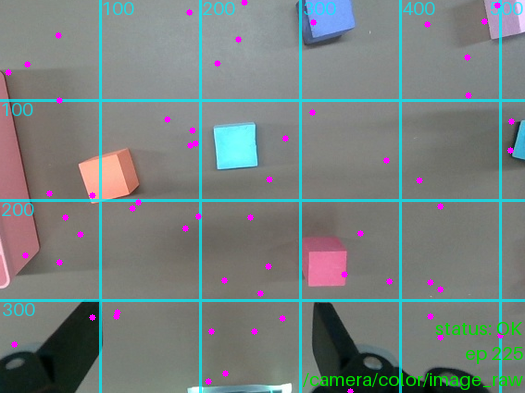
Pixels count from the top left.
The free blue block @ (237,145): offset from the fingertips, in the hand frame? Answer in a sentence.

The move that takes the tool tip to the free blue block @ (237,145), in its own frame, is 1.8 centimetres to the right, 7.3 centimetres up and 35.3 centimetres forward.

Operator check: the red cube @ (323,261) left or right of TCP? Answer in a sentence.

In this image, the red cube @ (323,261) sits on the gripper's right.

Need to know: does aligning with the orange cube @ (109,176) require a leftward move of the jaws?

Yes.

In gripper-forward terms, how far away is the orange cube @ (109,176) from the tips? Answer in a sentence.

The remaining forward travel before the fingers are even with the orange cube @ (109,176) is 35.8 centimetres.

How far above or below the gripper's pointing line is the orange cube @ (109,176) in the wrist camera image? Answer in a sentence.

The gripper's vertical error to the orange cube @ (109,176), expressed in its own frame, is 2.9 centimetres up.

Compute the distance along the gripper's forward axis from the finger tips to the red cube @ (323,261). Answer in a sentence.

For the fingertips to be even with the red cube @ (323,261), the arm must advance 37.8 centimetres.

